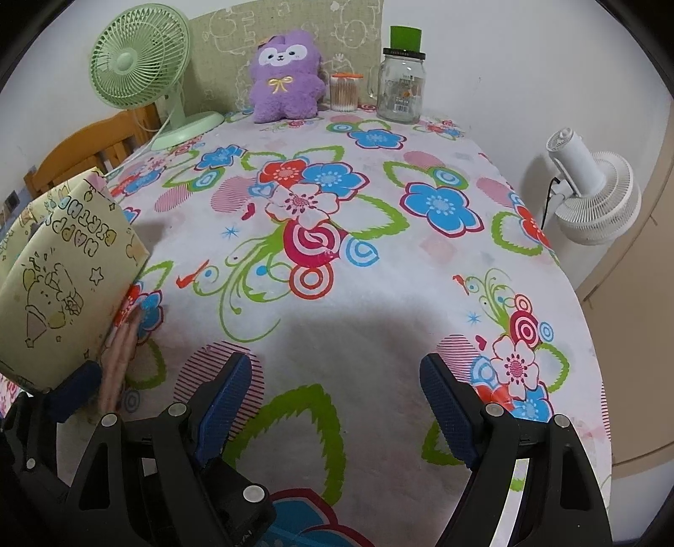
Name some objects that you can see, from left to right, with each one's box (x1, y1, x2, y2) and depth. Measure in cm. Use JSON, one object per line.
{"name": "cotton swab container", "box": [330, 73, 363, 112], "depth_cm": 37.3}
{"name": "glass jar", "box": [377, 48, 425, 124], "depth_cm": 31.0}

